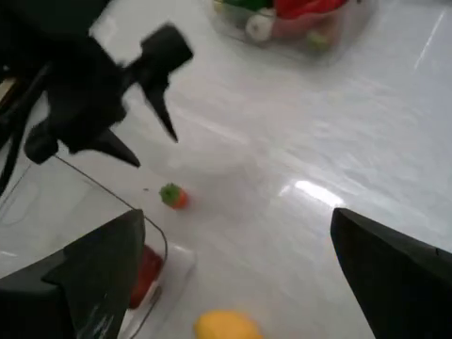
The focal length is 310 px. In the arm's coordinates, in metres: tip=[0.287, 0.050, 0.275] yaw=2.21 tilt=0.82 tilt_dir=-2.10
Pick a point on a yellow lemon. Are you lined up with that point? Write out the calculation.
Yellow lemon: pixel (219, 324)
Spot straight below the gripper: (310, 270)
Gap right in the picture ≈ -0.097 m
Gap up in the picture ≈ -0.057 m
Picture right, in the arm's axes = (cos(yaw), sin(yaw)) = (cos(2.21), sin(2.21)) = (-0.597, 0.803)
Picture up, in the arm's axes = (-sin(yaw), cos(yaw)) = (-0.803, -0.597)
Move = gap right × picture right + gap up × picture up = -0.097 × (-0.597, 0.803) + (-0.057) × (-0.803, -0.597) = (0.104, -0.044) m
New position = tip + move = (0.287, 0.050) + (0.104, -0.044) = (0.391, 0.006) m
Length of the move = √(0.104² + (-0.044)²) = 0.113 m
Lined up (within 0.02 m)? 0.113 ≥ 0.02, so no
